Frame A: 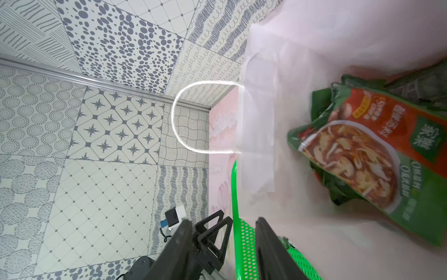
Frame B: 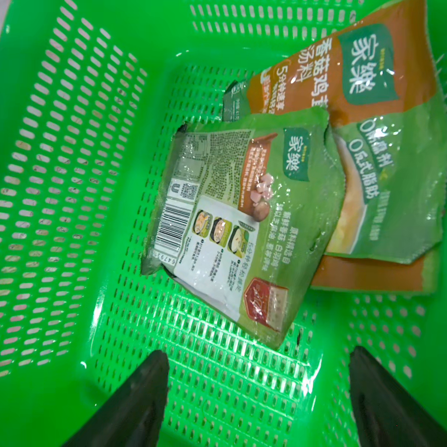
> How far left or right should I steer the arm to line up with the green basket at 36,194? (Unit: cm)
Left: 15.1 centimetres
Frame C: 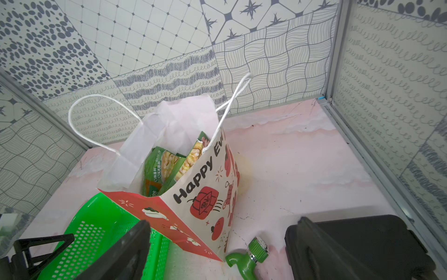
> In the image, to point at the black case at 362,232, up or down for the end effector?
Down
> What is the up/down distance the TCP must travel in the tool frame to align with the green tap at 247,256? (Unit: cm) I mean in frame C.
Down: 24.8 centimetres
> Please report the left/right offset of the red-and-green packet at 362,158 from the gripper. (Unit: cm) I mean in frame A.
Right: 17.1 centimetres
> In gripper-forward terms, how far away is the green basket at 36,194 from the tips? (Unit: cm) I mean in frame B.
About 9.5 centimetres
